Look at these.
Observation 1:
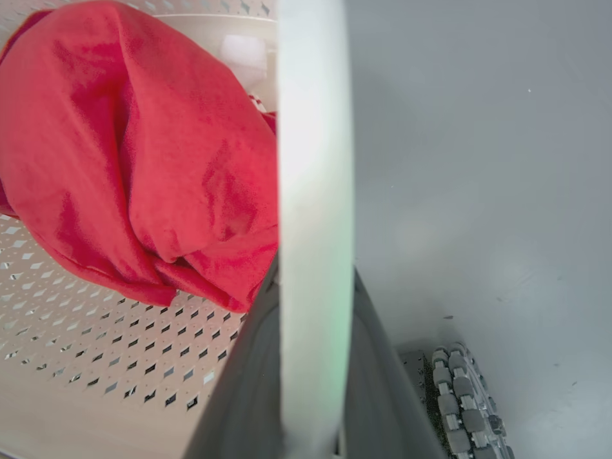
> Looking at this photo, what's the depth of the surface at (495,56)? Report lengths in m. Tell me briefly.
Roughly 0.365 m from the viewpoint.
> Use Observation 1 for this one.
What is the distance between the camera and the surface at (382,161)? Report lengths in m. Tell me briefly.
0.423 m.
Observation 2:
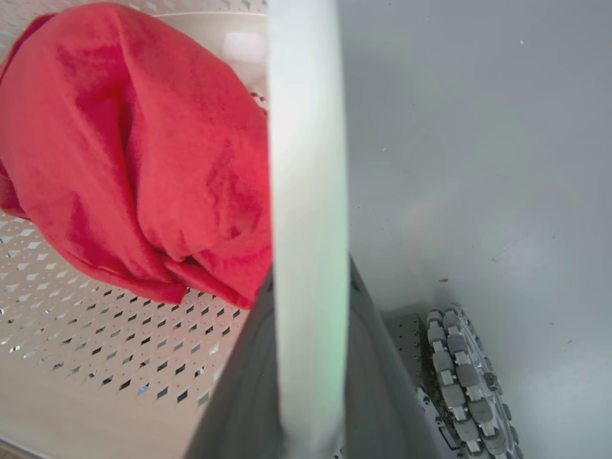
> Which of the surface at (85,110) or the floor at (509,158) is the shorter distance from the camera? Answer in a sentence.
The surface at (85,110) is closer to the camera.
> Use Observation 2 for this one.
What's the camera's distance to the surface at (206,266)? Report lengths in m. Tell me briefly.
Estimated at 0.214 m.
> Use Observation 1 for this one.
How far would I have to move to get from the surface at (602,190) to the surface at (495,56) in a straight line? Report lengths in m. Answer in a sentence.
I'd say 0.203 m.
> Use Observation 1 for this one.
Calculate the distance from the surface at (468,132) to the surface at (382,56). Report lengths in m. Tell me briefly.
Somewhere around 0.143 m.
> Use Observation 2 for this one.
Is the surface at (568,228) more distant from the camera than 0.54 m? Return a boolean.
False
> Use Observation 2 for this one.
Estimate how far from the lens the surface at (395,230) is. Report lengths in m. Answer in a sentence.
I'd estimate 0.451 m.
